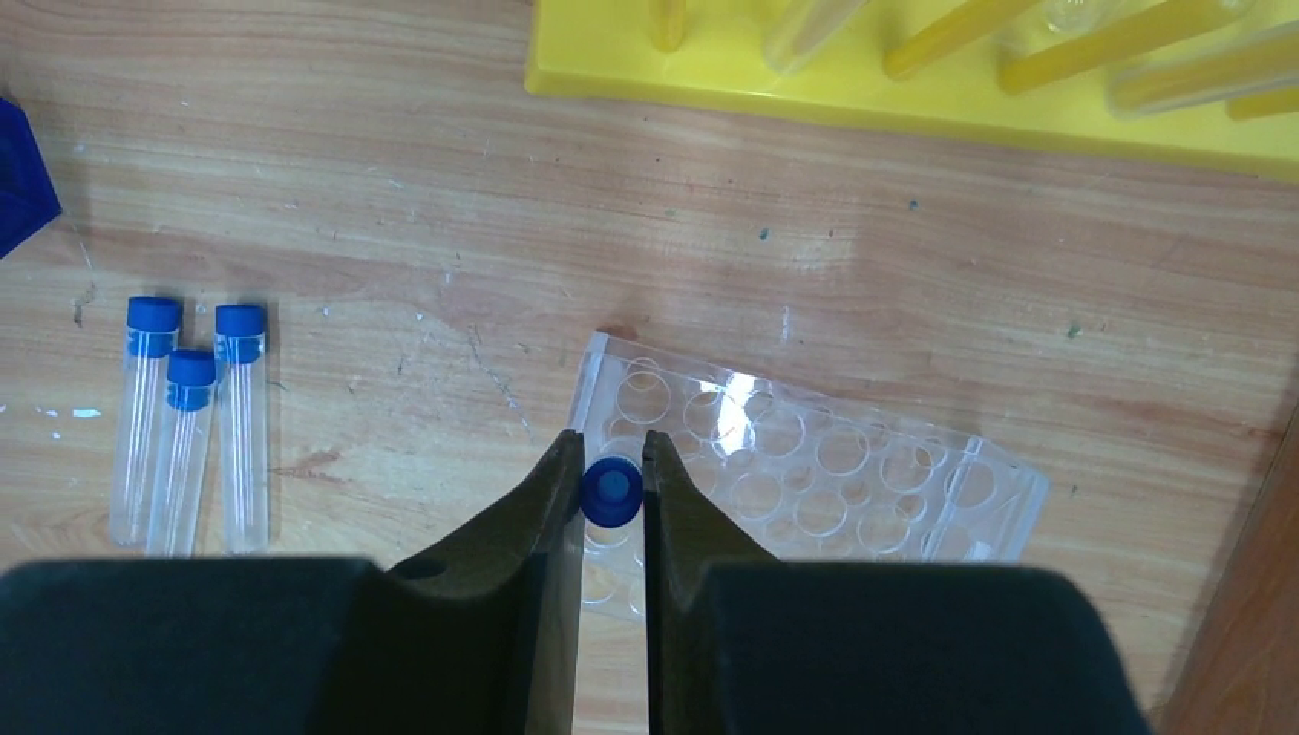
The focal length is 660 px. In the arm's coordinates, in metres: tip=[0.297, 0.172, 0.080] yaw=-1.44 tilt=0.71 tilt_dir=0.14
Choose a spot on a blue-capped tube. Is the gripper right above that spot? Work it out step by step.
Blue-capped tube: pixel (615, 493)
Going straight down, the gripper lands at: (617, 450)
Error right in the picture ≈ 0.001 m
Error up in the picture ≈ -0.002 m
Picture right, in the arm's axes = (cos(yaw), sin(yaw)) = (cos(-1.44), sin(-1.44)) = (0.130, -0.991)
Picture up, in the arm's axes = (-sin(yaw), cos(yaw)) = (0.991, 0.130)
Move = error right × picture right + error up × picture up = 0.001 × (0.130, -0.991) + (-0.002) × (0.991, 0.130) = (-0.002, -0.001) m
New position = tip + move = (0.297, 0.172) + (-0.002, -0.001) = (0.295, 0.171) m
Distance to move = √((-0.002)² + (-0.001)²) = 0.002 m
Lined up (within 0.02 m)? 0.002 < 0.02, so yes
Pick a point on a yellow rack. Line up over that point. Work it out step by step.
Yellow rack: pixel (918, 92)
Going straight down, the gripper lands at: (617, 450)
Error right in the picture ≈ 0.081 m
Error up in the picture ≈ 0.087 m
Picture right, in the arm's axes = (cos(yaw), sin(yaw)) = (cos(-1.44), sin(-1.44)) = (0.130, -0.991)
Picture up, in the arm's axes = (-sin(yaw), cos(yaw)) = (0.991, 0.130)
Move = error right × picture right + error up × picture up = 0.081 × (0.130, -0.991) + 0.087 × (0.991, 0.130) = (0.097, -0.069) m
New position = tip + move = (0.297, 0.172) + (0.097, -0.069) = (0.394, 0.103) m
Distance to move = √(0.097² + (-0.069)²) = 0.119 m
Already lined up (within 0.02 m)? 0.119 ≥ 0.02, so no
